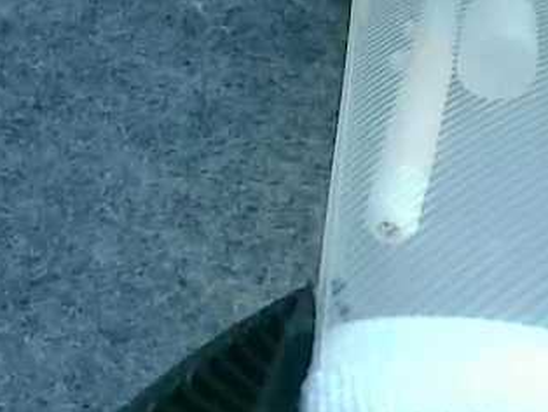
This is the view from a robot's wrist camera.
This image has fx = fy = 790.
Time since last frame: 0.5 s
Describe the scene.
A translucent, finely ridged surface or container takes up the right side, with a long pale cylinder and a shorter rounded white shape on or in it. On the left is a speckled blue-grey surface that looks like carpet. A dark ribbed gripper finger and a white ribbed object show along the bottom edge.
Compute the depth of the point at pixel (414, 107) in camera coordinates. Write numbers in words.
Twenty-five centimetres
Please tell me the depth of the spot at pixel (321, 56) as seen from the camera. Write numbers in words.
Thirty-one centimetres
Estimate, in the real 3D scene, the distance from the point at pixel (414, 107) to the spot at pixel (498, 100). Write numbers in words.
Three centimetres
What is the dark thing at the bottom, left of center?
It looks like a black ribbed gripper finger.
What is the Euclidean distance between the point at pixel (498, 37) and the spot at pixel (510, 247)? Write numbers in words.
Seven centimetres
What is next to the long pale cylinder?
A shorter rounded white shape
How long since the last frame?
0.5 s
